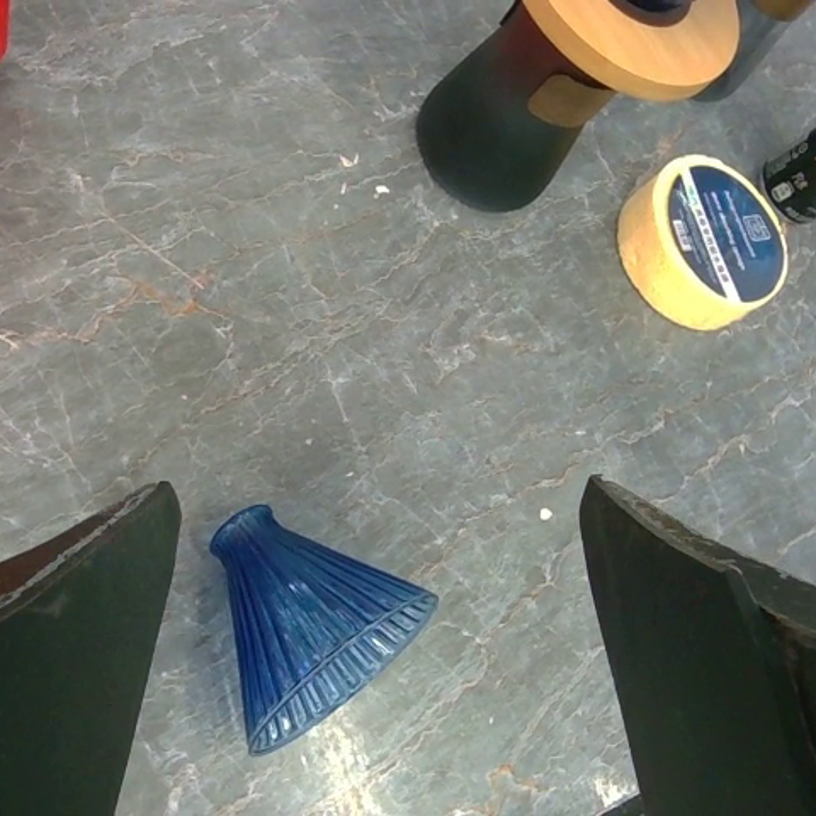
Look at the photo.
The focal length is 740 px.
[request] Does reaching the wooden disc at (655,60) mean moving the hand left or right? Return JSON.
[reply] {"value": "right"}
[request] The wooden disc at (655,60) — how far ahead of the fingertips along the approach axis, in inches? Return JSON.
[reply] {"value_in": 9.2}
[request] What forward distance along the tool axis separates the fingertips from the blue ribbed cone at (330,616), in inches? Return JSON.
[reply] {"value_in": 1.6}
[request] Where does the blue ribbed cone at (330,616) sit laterally compared with the fingertips, in inches? Return JSON. Positive means left.
[reply] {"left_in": 0.8}
